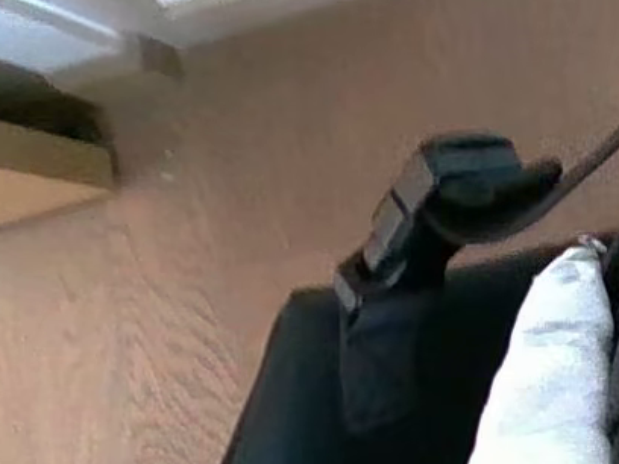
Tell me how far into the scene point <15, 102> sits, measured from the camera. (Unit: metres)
Around 1.005 metres.
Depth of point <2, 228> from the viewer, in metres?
The camera is 1.114 metres from point <2, 228>.
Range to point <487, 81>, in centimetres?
Depth: 85.7 centimetres.
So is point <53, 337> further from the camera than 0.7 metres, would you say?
Yes
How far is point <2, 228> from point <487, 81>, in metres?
Just about 0.542 metres.
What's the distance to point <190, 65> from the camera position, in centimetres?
100.5 centimetres.
